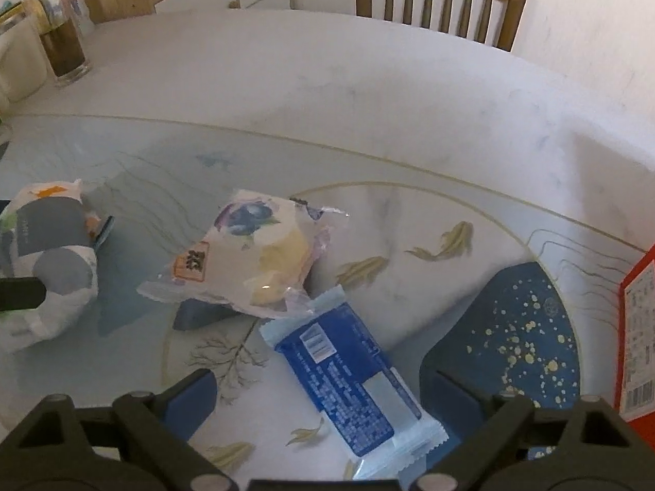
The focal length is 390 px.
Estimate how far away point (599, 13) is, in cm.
58.1
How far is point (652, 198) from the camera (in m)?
0.259
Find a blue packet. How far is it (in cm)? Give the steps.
Position in the image: (338, 361)
Edges: (317, 408), (389, 361)
Size in pixels = √((389 − 317)² + (408 − 361)²) = 86 px
Physical size ≈ 3.9 cm
Depth = focal length × physical size ÷ size in pixels = 390 × 3.9 ÷ 86 = 17.7 cm
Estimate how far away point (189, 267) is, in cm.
15.3
